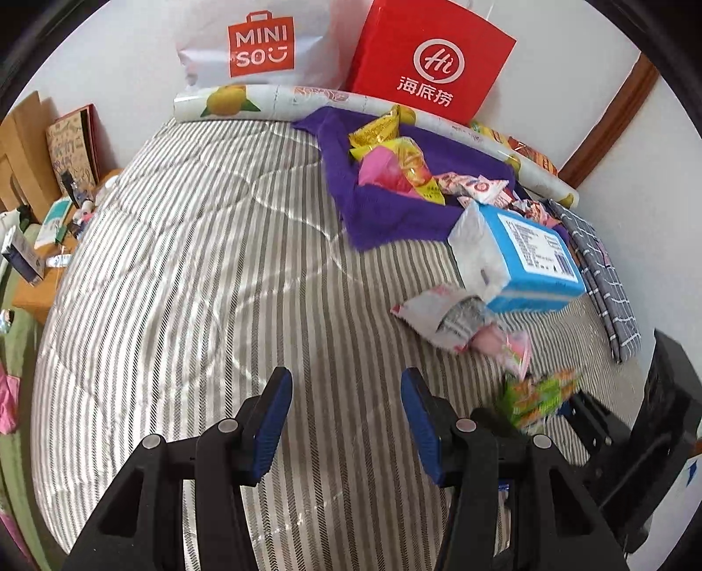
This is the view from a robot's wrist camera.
Operator: From the camera, how far is the lemon-print roll at column 263, row 101?
Robot: 26.8 centimetres
Operator: For this image, determine the depth of the purple cloth tray at column 395, row 211.
Robot: 21.2 centimetres
Operator: What is the depth value of the green snack bag at column 540, row 395?
Robot: 13.5 centimetres
Operator: Where along the depth axis is the spot at column 191, row 100, counting from the camera?
Robot: 23.6 centimetres
Operator: The spot at column 412, row 396 vs the spot at column 180, row 355: is the first one farther from the camera?
Robot: no
Operator: what is distance of the spot at column 188, row 378 to the camera
Robot: 13.5 centimetres
Operator: Give the depth of the spot at column 435, row 392 relative to the camera.
Robot: 17.2 centimetres
